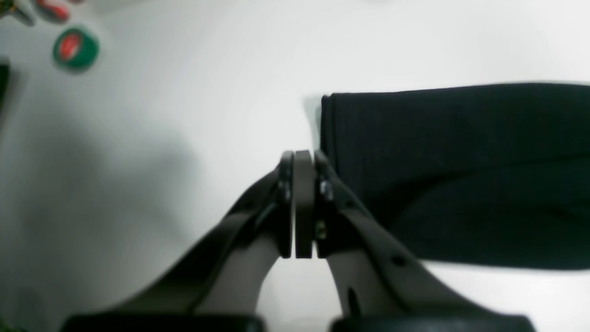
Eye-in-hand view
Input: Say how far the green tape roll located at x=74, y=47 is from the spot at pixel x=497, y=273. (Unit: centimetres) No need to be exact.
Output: about 49 centimeters
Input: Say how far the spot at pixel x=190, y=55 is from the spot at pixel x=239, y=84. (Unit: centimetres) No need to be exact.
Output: about 7 centimeters
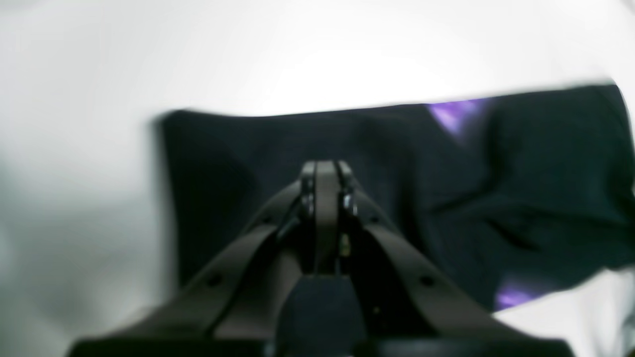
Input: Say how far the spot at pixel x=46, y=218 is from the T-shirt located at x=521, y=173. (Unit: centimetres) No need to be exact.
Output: about 35 centimeters
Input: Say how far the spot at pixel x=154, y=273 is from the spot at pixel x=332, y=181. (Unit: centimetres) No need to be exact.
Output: about 14 centimeters
